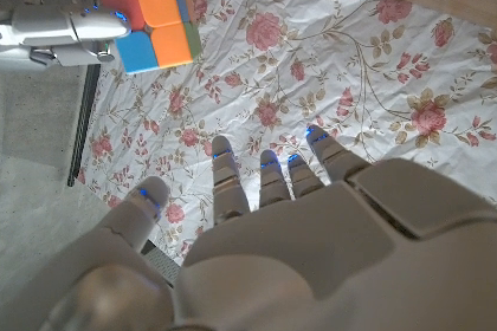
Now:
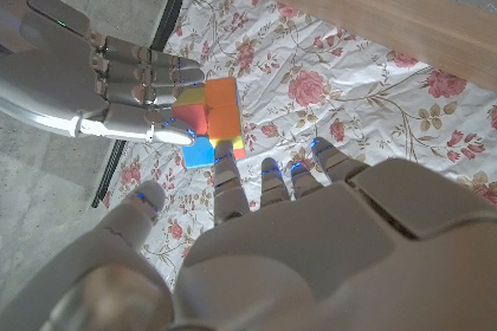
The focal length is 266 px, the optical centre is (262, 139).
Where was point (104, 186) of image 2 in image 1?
[76, 162]
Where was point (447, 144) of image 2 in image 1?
[397, 67]
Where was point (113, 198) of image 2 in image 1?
[87, 173]
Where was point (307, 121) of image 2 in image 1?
[268, 65]
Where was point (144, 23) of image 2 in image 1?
out of view
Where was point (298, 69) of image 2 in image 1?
[253, 12]
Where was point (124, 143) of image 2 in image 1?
[88, 117]
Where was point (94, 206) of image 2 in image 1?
[69, 185]
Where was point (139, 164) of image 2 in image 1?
[107, 135]
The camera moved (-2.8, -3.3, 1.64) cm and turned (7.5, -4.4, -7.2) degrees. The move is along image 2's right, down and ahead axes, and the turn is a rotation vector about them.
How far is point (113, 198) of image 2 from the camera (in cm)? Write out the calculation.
Match in image 1: (87, 173)
Lens distortion: small, but non-square pixels can throw off triangulation
Estimated depth ≈ 100.6 cm
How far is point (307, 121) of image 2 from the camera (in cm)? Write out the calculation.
Match in image 1: (268, 65)
Lens distortion: small, but non-square pixels can throw off triangulation
Estimated depth ≈ 62.4 cm
